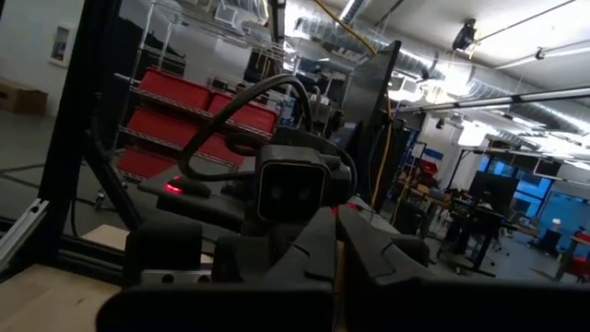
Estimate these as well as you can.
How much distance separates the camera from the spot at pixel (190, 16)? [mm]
4684 mm.
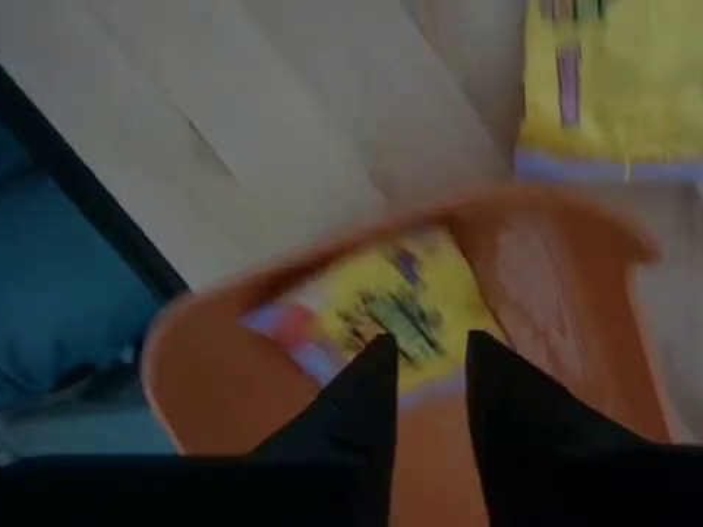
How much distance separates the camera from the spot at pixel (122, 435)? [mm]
563 mm.
